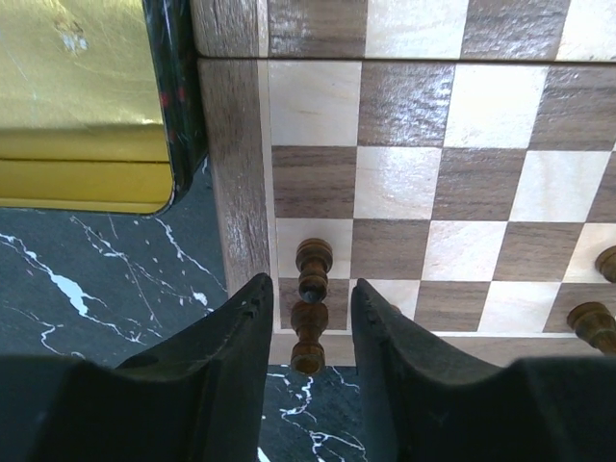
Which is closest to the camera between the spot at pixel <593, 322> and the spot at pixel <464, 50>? spot at pixel <464, 50>
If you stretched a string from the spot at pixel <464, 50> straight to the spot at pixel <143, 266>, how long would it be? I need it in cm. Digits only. 17.1
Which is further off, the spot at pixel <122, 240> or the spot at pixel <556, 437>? spot at pixel <122, 240>
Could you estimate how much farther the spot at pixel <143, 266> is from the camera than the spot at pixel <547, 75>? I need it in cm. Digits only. 7.6
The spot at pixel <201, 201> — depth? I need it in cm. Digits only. 19.1
